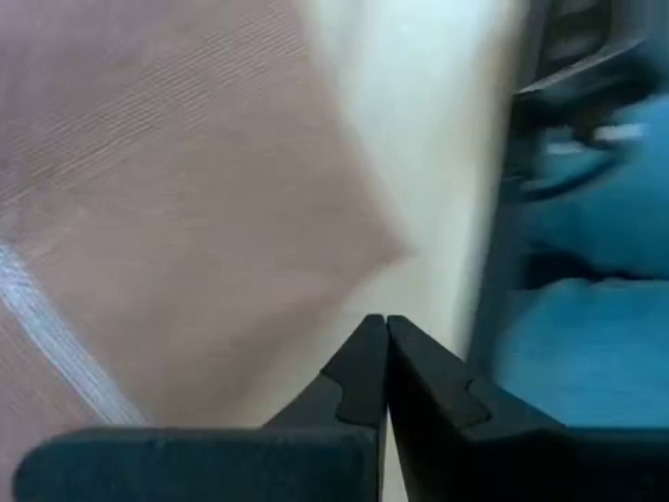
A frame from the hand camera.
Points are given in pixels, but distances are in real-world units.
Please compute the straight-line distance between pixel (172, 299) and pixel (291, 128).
roughly 2.4 inches
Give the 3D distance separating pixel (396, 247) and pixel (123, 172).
roughly 3.2 inches
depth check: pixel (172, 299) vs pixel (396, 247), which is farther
pixel (396, 247)
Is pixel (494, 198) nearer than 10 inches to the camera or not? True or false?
true
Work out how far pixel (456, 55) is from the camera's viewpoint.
roughly 6.5 inches
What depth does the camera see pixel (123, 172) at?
roughly 4.6 inches
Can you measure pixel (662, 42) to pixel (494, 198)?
roughly 2.6 inches
